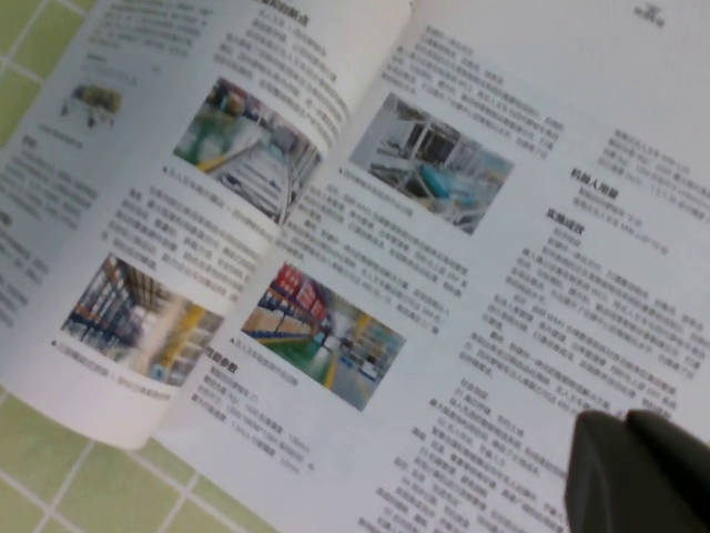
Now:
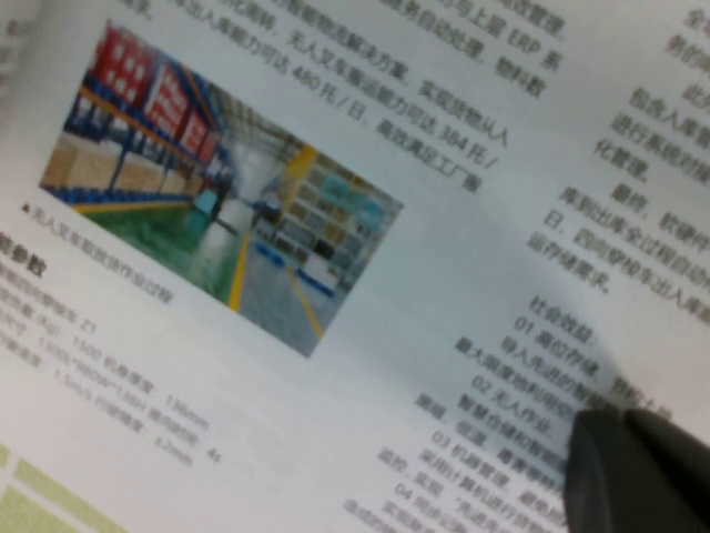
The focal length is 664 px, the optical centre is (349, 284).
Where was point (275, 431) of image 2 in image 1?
[343, 449]
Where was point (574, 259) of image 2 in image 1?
[477, 362]
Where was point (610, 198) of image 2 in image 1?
[489, 337]
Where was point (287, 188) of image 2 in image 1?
[356, 332]
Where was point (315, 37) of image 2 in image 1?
[371, 271]
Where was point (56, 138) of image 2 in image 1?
[253, 308]
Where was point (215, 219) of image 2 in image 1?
[322, 345]
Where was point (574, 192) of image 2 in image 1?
[475, 334]
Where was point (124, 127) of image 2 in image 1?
[286, 304]
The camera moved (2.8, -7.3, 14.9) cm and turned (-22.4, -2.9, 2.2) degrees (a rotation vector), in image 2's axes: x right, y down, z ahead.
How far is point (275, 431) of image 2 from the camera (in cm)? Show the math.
Same point in image 1: (343, 449)
Lens distortion: small
With the camera's turn undone = (343, 449) rotated by (22.4, 2.9, -2.2) degrees = (378, 185)
Shift in y = 185 − 431 = -246 px
Pixels from centre = 185 − 284 = -99 px
Depth = (focal length × move down − pixels from centre × move ahead) ÷ shift = (664 × (-7.3) − (-99) × 14.9) ÷ (-246) = (-4847.2 − (-1475.1)) ÷ (-246) = -3372.1 ÷ (-246) = 13.7 cm
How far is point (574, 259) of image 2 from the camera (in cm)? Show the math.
Same point in image 1: (477, 362)
Lens distortion: small
With the camera's turn undone = (477, 362) rotated by (22.4, 2.9, -2.2) degrees = (515, 91)
Shift in y = 91 − 259 = -168 px
Pixels from centre = 91 − 284 = -193 px
Depth = (focal length × move down − pixels from centre × move ahead) ÷ shift = (664 × (-7.3) − (-193) × 14.9) ÷ (-168) = (-4847.2 − (-2875.7)) ÷ (-168) = -1971.5 ÷ (-168) = 11.7 cm
